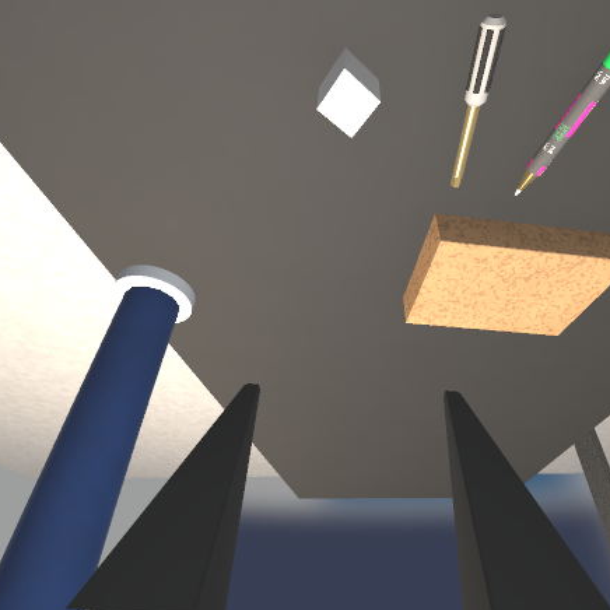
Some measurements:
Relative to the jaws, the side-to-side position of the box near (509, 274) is 16 centimetres to the right.
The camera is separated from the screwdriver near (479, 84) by 26 centimetres.
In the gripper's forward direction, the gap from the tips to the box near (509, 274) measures 22 centimetres.
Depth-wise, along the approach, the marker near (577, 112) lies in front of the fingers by 24 centimetres.
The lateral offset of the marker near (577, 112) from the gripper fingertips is 16 centimetres to the right.
